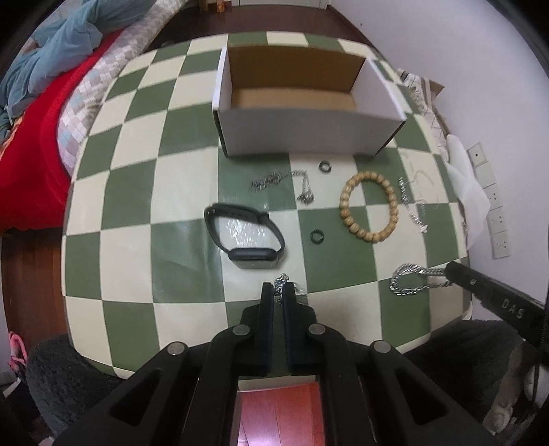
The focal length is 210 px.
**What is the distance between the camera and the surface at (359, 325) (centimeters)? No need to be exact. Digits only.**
18

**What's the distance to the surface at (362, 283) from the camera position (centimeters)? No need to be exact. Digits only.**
19

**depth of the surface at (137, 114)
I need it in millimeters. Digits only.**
217

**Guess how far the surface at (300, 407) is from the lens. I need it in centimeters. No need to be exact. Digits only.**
53

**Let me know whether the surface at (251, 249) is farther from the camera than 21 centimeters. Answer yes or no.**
No

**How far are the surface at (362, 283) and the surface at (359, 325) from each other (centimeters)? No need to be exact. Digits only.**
4

